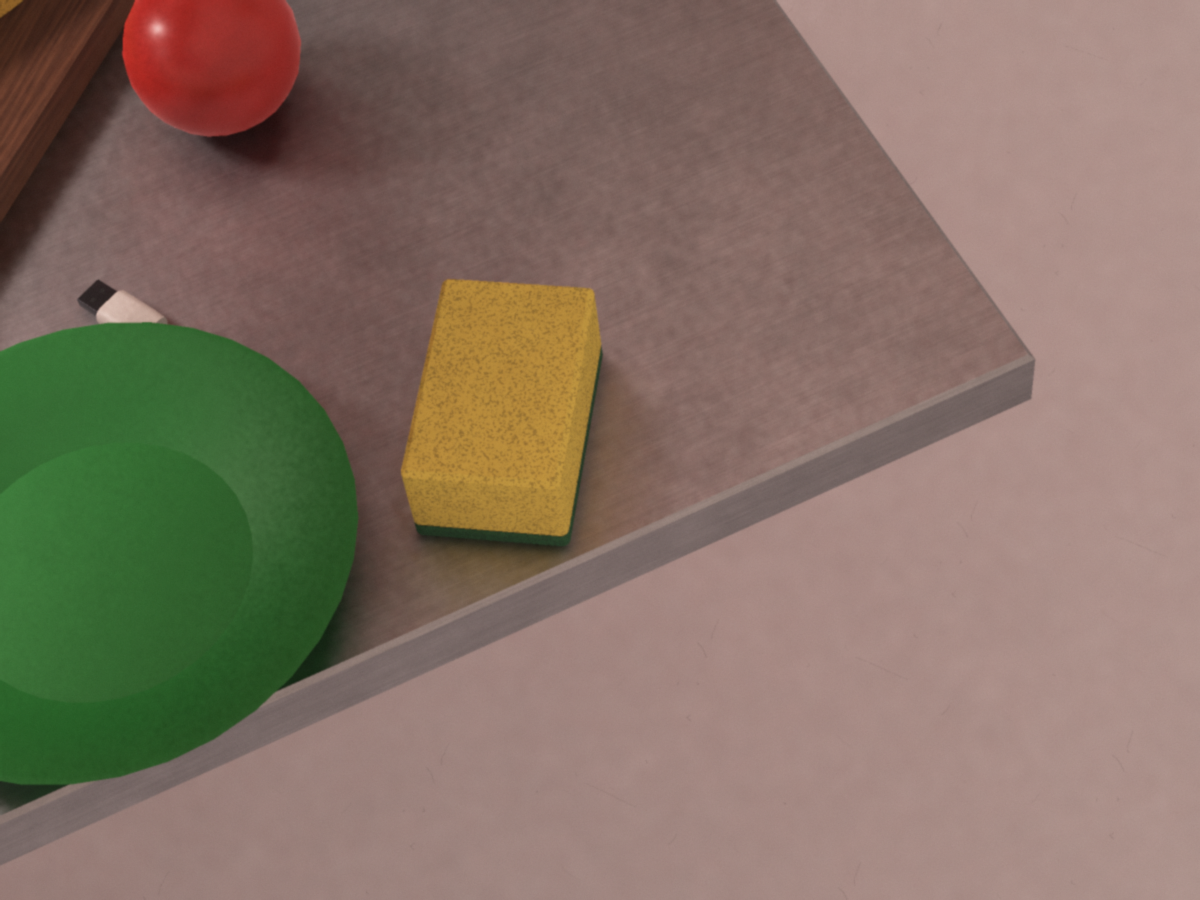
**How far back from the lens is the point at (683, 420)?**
0.933 metres

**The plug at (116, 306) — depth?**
0.973 metres

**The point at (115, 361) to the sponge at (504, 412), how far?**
0.159 metres

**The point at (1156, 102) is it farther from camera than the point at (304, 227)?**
yes

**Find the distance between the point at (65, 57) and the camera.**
1.036 metres

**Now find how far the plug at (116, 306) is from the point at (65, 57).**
0.126 metres

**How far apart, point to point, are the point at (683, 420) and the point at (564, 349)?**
0.058 metres

